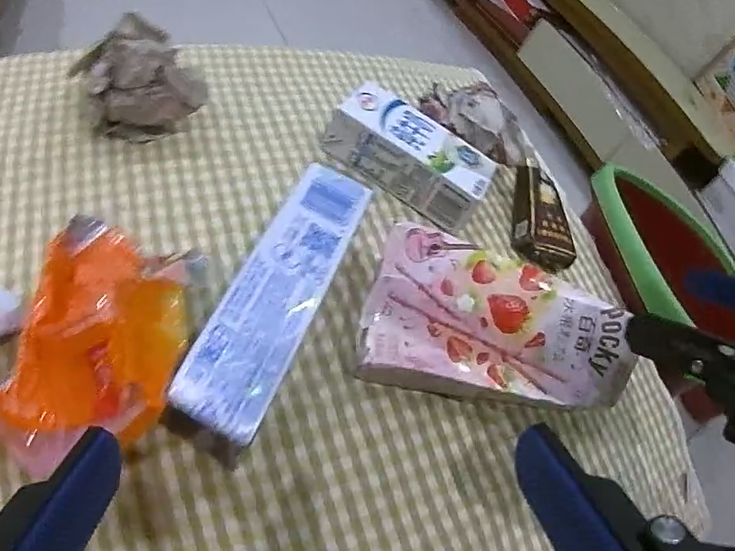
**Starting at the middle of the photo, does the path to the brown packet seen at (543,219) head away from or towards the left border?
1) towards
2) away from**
2

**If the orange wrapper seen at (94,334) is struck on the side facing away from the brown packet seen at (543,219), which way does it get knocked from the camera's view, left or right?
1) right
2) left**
1

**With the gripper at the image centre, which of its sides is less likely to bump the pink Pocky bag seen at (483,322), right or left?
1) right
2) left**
2

